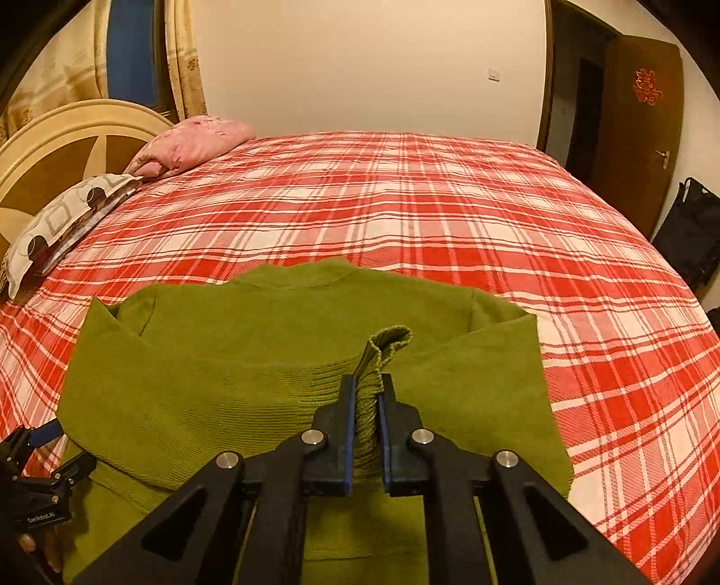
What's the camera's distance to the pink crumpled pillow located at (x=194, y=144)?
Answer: 73.8 centimeters
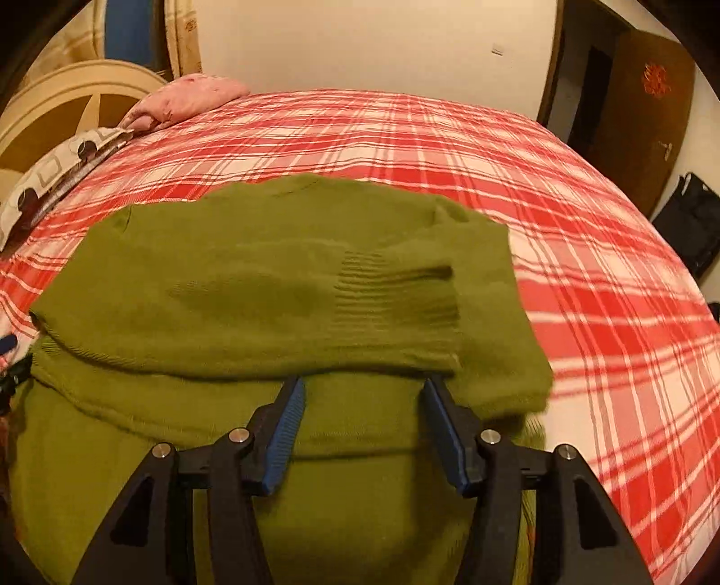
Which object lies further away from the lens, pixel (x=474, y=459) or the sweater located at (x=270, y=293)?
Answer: The sweater located at (x=270, y=293)
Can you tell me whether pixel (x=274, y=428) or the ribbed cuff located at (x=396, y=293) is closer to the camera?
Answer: Pixel (x=274, y=428)
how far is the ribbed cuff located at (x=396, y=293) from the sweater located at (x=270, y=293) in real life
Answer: 6.1 centimeters
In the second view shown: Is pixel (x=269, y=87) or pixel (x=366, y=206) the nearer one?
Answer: Pixel (x=366, y=206)
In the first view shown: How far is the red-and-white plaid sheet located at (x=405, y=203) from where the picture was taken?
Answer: 37.0 centimeters
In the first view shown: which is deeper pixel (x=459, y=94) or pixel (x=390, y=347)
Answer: Pixel (x=459, y=94)
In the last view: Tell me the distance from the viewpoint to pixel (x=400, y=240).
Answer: 16.2 centimeters
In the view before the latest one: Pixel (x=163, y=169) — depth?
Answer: 65.2 centimeters
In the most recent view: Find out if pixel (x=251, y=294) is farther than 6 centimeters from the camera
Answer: Yes
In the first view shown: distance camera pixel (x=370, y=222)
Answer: 32.7 centimeters
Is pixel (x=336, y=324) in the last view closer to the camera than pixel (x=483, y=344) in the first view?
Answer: Yes
